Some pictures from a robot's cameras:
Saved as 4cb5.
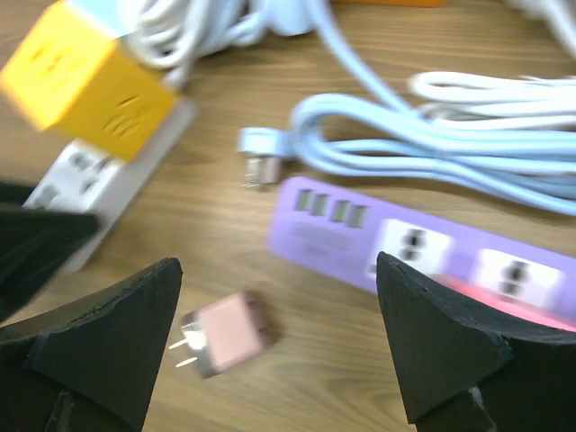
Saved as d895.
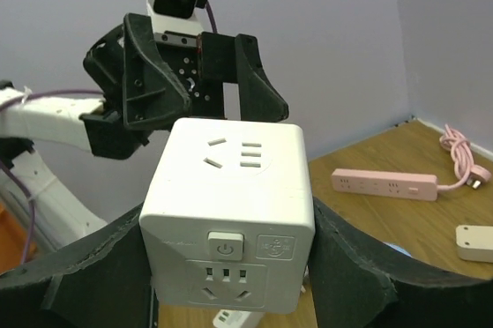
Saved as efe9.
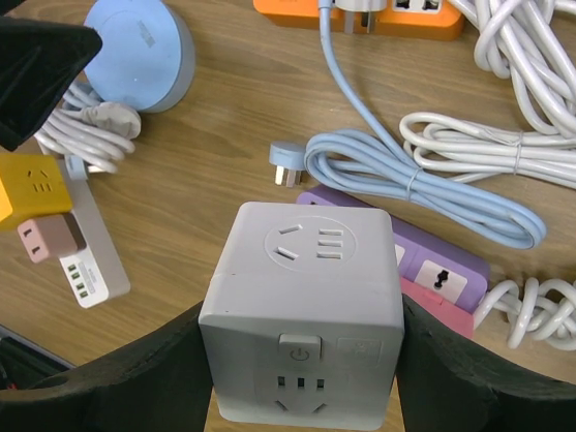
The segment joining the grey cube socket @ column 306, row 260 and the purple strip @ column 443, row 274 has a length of 19cm.
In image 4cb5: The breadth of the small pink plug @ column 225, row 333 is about 5cm.
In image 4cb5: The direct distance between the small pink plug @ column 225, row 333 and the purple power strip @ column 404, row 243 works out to 12cm.
